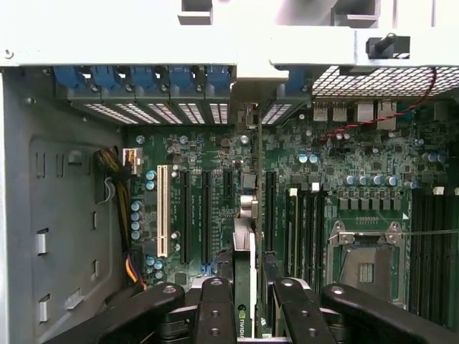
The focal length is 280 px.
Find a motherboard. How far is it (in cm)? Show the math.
Pixel: (357, 201)
Endpoints: (130, 215), (452, 215)
Apparent span = 452 - 130 = 322 px
Real span ~ 31.2 cm
Depth = focal length * real span / apparent span = 280 * 31.2 / 322 = 27.1 cm
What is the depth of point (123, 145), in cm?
27.2
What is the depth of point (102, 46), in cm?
12.1
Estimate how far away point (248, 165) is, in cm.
27.4
